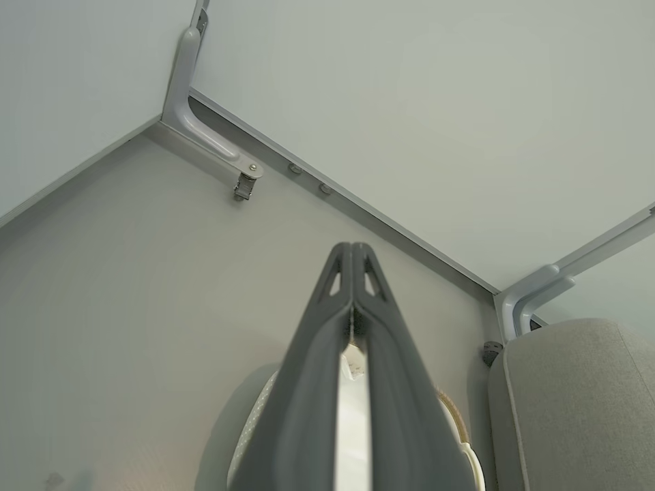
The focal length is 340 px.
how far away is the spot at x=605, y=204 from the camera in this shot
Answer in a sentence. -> The depth is 26.6 inches.
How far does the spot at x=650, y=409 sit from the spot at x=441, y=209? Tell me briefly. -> ~19.6 inches
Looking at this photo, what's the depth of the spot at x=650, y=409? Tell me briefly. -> Roughly 17.6 inches from the viewpoint.
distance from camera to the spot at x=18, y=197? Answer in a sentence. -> It's 15.4 inches away.
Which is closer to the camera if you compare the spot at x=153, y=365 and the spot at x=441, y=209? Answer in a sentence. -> The spot at x=153, y=365 is the nearer one.
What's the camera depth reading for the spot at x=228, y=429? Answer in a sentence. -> I'd estimate 18.2 inches.
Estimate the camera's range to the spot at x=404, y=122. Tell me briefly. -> Around 25.7 inches.
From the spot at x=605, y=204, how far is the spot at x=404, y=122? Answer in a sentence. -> I get 18.6 inches.
